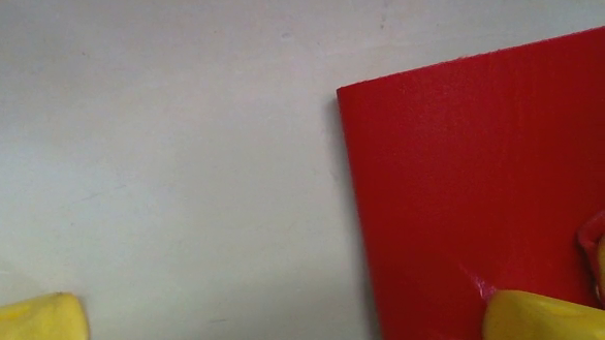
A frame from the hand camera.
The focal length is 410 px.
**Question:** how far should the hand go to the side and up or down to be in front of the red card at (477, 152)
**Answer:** Right 1.8 in, up 1.3 in.

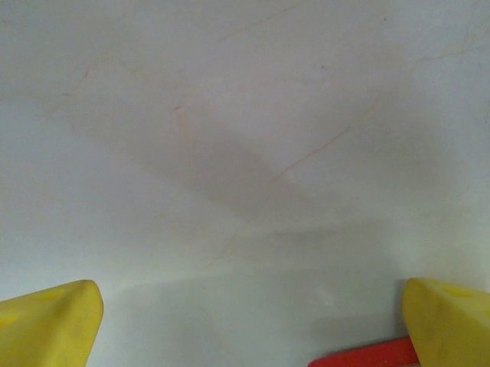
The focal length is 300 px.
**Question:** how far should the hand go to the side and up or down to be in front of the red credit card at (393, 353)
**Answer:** Right 1.8 in, down 0.8 in.

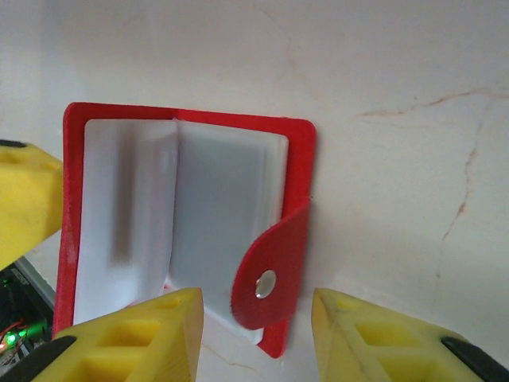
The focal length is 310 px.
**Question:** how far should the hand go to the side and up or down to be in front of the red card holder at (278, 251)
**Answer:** Right 0.3 in, up 0.1 in.

